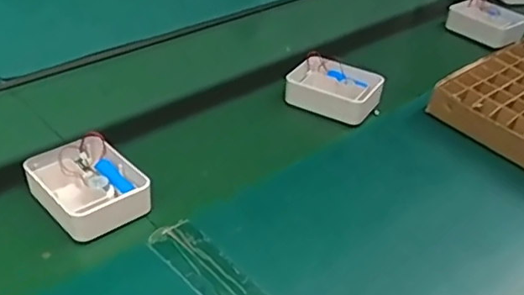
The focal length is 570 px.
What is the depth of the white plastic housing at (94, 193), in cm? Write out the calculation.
Opposite edges: (43, 207), (133, 164)
Real size ~ 11.6 cm
Apparent size = sqrt((133 - 43)**2 + (207 - 164)**2) = 100 px
Depth = focal length * real size / apparent size = 570 * 11.6 / 100 = 66.1 cm
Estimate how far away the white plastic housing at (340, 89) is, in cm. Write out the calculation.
Opposite edges: (286, 74), (378, 105)
Real size ~ 14.7 cm
Apparent size = sqrt((378 - 286)**2 + (105 - 74)**2) = 97 px
Depth = focal length * real size / apparent size = 570 * 14.7 / 97 = 86.4 cm
